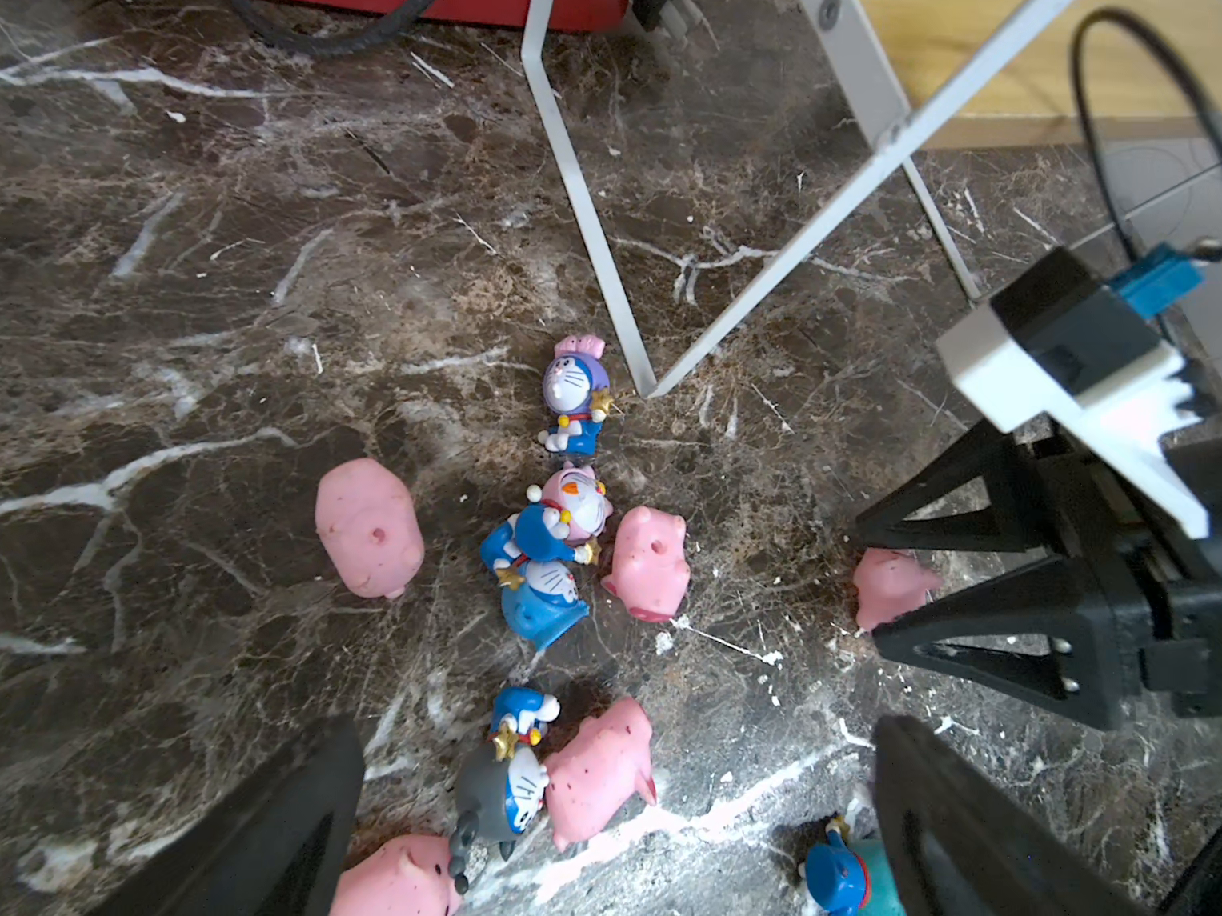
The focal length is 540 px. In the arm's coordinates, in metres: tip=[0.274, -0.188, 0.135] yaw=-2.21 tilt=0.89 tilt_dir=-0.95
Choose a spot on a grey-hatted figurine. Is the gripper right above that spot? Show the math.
Grey-hatted figurine: pixel (503, 793)
Where the gripper would land: (507, 698)
Error right in the picture ≈ -0.002 m
Error up in the picture ≈ -0.025 m
Picture right, in the arm's axes = (cos(yaw), sin(yaw)) = (cos(-2.21), sin(-2.21)) = (-0.597, -0.803)
Picture up, in the arm's axes = (-sin(yaw), cos(yaw)) = (0.803, -0.597)
Move = error right · picture right + error up · picture up = -0.002 · (-0.597, -0.803) + (-0.025) · (0.803, -0.597) = (-0.019, 0.017) m
Target = tip + move = (0.274, -0.188) + (-0.019, 0.017) = (0.255, -0.171) m
Distance to move = √((-0.019)² + 0.017²) = 0.025 m
Lined up (within 0.02 m)? 0.025 ≥ 0.02, so no
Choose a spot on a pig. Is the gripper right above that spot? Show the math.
Pig: pixel (599, 772)
Where the gripper would land: (507, 698)
Error right in the picture ≈ 0.031 m
Error up in the picture ≈ -0.022 m
Picture right, in the arm's axes = (cos(yaw), sin(yaw)) = (cos(-2.21), sin(-2.21)) = (-0.597, -0.803)
Picture up, in the arm's axes = (-sin(yaw), cos(yaw)) = (0.803, -0.597)
Move = error right · picture right + error up · picture up = 0.031 · (-0.597, -0.803) + (-0.022) · (0.803, -0.597) = (-0.036, -0.012) m
Target = tip + move = (0.274, -0.188) + (-0.036, -0.012) = (0.238, -0.200) m
Distance to move = √((-0.036)² + (-0.012)²) = 0.038 m
Lined up (within 0.02 m)? 0.038 ≥ 0.02, so no
